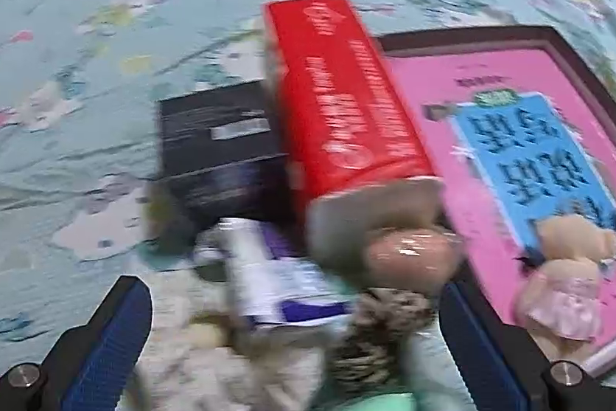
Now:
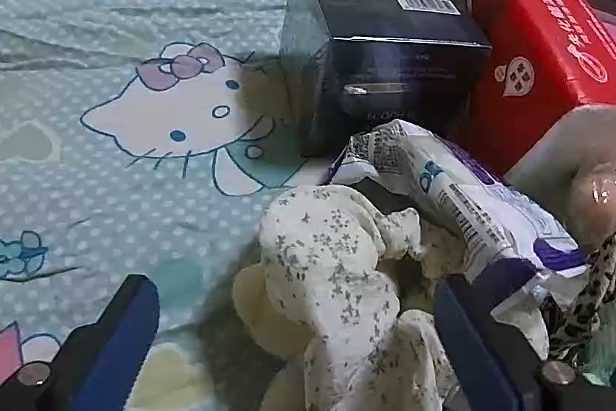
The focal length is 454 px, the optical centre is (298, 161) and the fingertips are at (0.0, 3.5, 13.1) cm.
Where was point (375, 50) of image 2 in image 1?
[193, 179]
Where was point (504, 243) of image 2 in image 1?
[248, 306]
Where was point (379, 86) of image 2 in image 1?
[215, 196]
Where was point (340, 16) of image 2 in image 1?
[172, 157]
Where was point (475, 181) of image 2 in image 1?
[262, 259]
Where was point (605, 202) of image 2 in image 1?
[383, 261]
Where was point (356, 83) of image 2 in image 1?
[196, 198]
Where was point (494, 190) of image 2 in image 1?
[273, 265]
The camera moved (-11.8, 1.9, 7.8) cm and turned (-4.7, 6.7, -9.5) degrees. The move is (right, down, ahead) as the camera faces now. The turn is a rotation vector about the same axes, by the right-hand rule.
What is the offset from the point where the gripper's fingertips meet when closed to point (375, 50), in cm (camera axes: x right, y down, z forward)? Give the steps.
In image 1: (193, 179)
Lens distortion: small
Corrected for the turn = (193, 179) rotated by (4.7, -6.7, 9.5) degrees = (137, 119)
Disparity in x = 137 - 375 = -238 px
Pixels from centre = 137 - 298 = -161 px
Depth = (focal length * move right - pixels from centre * move ahead) / disparity = (454 * (-11.8) - (-161) * 7.8) / (-238) = (-5357.2 - (-1255.8)) / (-238) = -4101.4 / (-238) = 17.2 cm
Right of the camera = (x - centre x) * depth / focal length = (375 - 298) * 17.2 / 454 = 2.9 cm
Down from the camera = (y - centre y) * depth / focal length = (50 - 161) * 17.2 / 454 = -4.2 cm
From the fingertips = (right, down, depth) - fingertips = (2.9, -4.2, 17.2) - (0.0, 3.5, 13.1) = (2.9, -7.7, 4.1) cm
If I closed now, would that point be between the fingertips? no
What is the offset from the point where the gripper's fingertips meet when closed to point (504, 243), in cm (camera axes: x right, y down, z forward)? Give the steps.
In image 1: (248, 306)
Lens distortion: significant, but it mostly cancels in the depth
Corrected for the turn = (248, 306) rotated by (4.7, -6.7, 9.5) degrees = (175, 254)
Disparity in x = 175 - 504 = -329 px
Pixels from centre = 175 - 298 = -123 px
Depth = (focal length * move right - pixels from centre * move ahead) / disparity = (454 * (-11.8) - (-123) * 7.8) / (-329) = (-5357.2 - (-959.4)) / (-329) = -4397.8 / (-329) = 13.4 cm
Right of the camera: about 6.6 cm
Down from the camera: about 2.7 cm
From the fingertips = (right, down, depth) - fingertips = (6.6, 2.7, 13.4) - (0.0, 3.5, 13.1) = (6.6, -0.8, 0.3) cm
If I closed now, would that point be between the fingertips? no
